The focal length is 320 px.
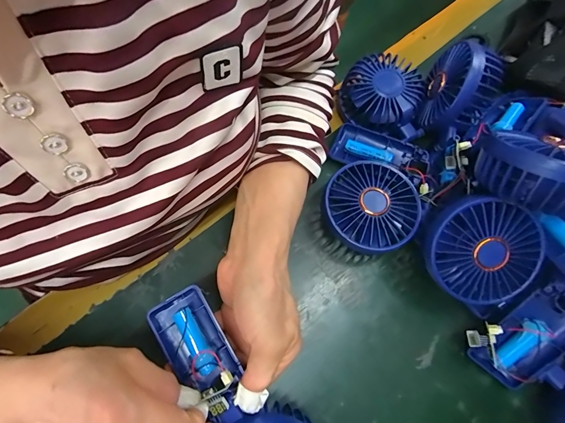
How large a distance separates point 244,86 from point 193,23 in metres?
0.052

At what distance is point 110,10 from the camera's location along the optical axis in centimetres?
12.2

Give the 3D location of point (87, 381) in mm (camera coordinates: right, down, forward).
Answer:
(-111, 96, 176)

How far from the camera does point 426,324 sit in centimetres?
30.5

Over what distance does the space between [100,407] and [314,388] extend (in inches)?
6.84

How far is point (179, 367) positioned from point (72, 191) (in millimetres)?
144

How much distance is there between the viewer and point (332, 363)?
286mm

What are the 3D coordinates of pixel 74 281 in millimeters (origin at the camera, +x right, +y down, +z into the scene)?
(-178, 59, 264)

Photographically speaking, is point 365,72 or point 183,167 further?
point 365,72

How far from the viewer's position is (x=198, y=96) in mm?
183

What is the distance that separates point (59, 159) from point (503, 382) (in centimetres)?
36.6

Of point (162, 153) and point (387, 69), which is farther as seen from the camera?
point (387, 69)

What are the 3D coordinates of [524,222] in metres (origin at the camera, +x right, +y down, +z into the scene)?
(0.187, 0.008, 0.263)

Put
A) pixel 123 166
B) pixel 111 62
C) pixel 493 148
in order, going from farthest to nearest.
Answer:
pixel 493 148, pixel 123 166, pixel 111 62

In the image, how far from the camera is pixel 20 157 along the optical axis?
0.156 meters

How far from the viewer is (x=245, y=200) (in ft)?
0.834

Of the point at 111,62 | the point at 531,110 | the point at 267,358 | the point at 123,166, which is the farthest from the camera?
the point at 531,110

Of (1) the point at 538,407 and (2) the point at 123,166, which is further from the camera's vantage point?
(1) the point at 538,407

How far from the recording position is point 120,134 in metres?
0.164

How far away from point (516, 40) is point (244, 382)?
51.1 centimetres

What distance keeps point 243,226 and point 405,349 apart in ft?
0.618

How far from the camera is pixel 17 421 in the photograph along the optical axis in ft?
0.590

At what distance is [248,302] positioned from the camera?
0.669 feet
